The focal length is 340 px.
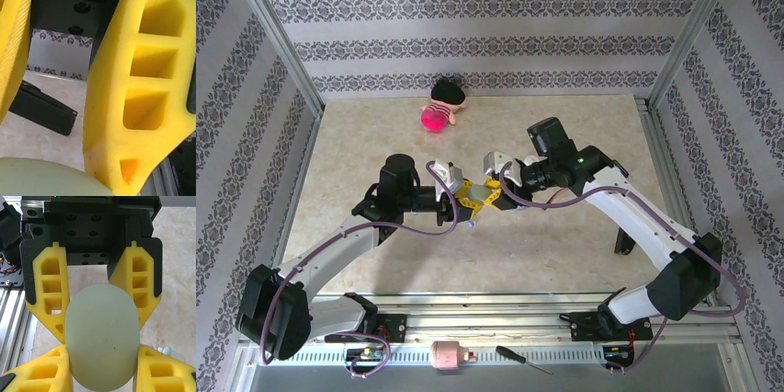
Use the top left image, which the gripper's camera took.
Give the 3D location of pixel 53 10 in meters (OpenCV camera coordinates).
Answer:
(-0.018, -0.034, 0.135)

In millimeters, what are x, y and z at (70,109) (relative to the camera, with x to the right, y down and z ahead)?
(-42, 19, 526)

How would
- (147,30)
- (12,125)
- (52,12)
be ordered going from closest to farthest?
(147,30), (52,12), (12,125)

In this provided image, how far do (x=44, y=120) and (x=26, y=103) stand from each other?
39mm

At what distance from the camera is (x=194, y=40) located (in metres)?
0.092

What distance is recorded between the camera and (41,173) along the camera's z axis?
76 millimetres

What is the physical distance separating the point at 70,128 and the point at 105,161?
435mm

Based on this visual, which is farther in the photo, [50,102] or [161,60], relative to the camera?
[50,102]

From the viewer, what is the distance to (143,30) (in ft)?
0.328

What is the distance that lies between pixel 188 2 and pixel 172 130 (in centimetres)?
3.2

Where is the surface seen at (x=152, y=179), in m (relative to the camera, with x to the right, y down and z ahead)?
(0.077, 0.117, 0.495)

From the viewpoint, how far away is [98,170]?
0.090 meters

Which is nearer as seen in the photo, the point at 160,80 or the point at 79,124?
the point at 160,80

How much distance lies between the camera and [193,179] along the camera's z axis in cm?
47.8

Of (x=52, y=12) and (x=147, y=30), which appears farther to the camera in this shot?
(x=52, y=12)

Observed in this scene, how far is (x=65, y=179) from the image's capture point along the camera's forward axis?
0.250 feet

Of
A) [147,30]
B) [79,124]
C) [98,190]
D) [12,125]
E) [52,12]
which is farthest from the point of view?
[79,124]

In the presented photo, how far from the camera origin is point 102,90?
0.090 metres

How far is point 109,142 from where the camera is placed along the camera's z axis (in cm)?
8.6

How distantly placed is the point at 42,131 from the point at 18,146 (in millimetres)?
54

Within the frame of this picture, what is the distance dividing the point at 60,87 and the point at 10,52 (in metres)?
0.559

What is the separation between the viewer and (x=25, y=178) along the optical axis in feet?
0.234
